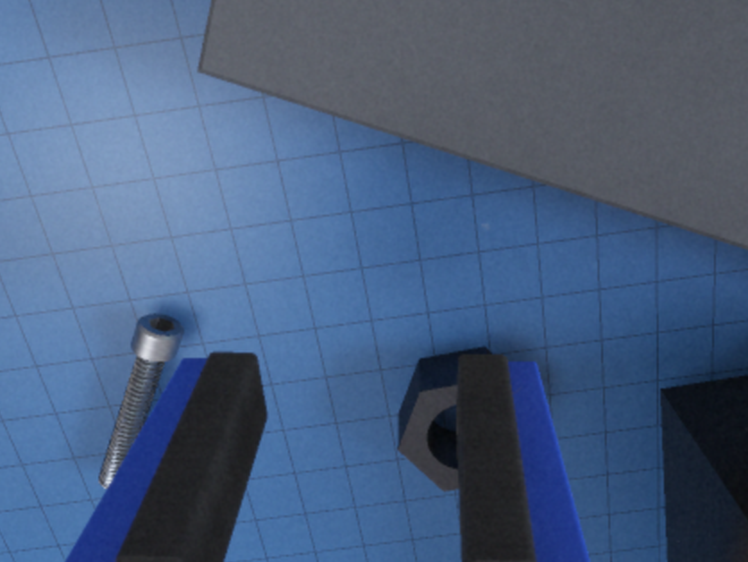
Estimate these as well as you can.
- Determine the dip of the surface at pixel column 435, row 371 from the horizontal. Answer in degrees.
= 90
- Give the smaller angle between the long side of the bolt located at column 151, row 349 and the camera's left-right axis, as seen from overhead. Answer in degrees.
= 68
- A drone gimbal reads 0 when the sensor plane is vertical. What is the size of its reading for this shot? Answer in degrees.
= 67
